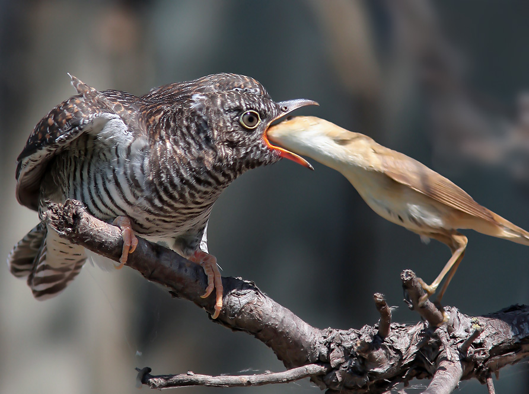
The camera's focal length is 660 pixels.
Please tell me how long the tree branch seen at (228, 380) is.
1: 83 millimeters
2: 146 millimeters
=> 1: 83 millimeters
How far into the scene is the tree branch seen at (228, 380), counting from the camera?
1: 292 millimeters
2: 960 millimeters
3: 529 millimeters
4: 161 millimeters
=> 1: 292 millimeters
